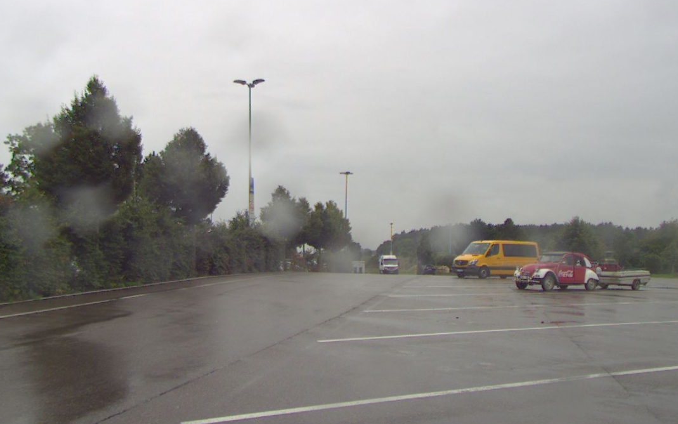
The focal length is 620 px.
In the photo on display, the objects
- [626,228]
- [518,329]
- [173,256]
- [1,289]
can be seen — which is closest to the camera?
[518,329]

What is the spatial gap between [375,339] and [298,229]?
3652cm

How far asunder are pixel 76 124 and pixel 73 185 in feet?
6.02

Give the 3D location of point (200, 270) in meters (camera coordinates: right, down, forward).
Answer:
(-6.13, 2.44, 26.94)

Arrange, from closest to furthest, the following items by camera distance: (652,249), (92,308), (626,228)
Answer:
1. (92,308)
2. (652,249)
3. (626,228)

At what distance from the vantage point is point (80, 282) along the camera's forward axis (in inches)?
704

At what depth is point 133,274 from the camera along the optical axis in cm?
2094

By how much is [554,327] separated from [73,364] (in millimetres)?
13749

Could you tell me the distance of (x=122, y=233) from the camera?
21.1m

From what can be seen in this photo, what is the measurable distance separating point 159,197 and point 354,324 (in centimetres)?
1649

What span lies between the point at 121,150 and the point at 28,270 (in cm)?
523

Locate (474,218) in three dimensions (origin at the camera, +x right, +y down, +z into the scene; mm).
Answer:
(12545, 691, 61095)

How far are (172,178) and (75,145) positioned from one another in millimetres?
6938

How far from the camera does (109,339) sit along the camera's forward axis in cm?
884

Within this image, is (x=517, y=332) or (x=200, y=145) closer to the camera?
(x=517, y=332)

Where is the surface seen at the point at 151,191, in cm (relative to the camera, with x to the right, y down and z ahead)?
(-807, -87, 2606)

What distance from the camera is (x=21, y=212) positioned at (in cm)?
1556

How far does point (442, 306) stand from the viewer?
52.5 ft

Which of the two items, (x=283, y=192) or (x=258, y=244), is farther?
(x=283, y=192)

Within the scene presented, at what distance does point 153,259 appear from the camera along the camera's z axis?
22.5m

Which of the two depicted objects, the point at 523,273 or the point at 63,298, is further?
the point at 523,273

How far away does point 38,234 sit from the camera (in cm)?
1579

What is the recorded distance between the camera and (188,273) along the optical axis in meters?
24.9
